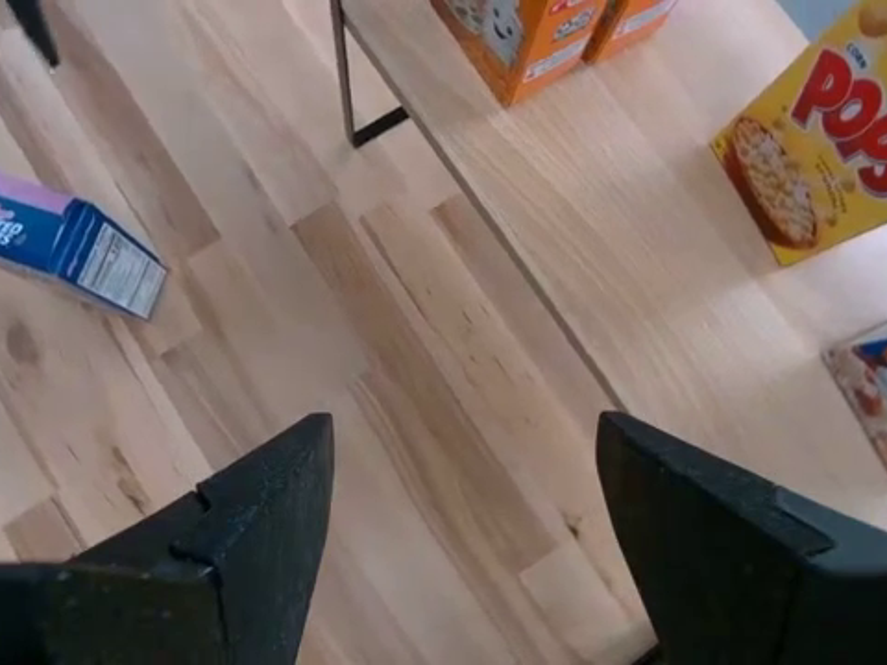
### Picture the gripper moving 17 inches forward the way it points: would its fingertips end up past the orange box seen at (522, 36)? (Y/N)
Y.

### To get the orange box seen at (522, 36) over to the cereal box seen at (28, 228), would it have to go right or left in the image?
left

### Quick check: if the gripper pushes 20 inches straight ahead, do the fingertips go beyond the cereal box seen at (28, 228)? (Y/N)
Y.

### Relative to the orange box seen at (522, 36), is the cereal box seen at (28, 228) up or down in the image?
down

